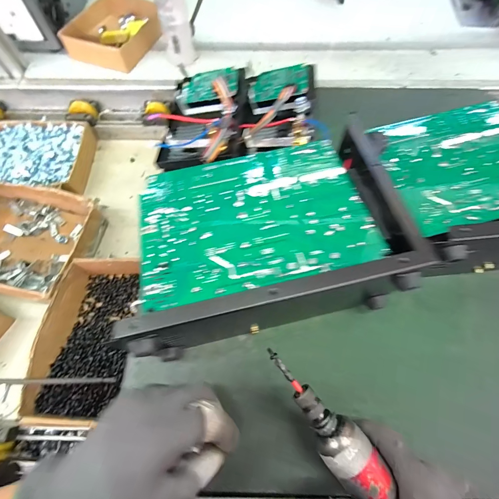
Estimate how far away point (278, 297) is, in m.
0.256
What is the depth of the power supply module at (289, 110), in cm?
43.9
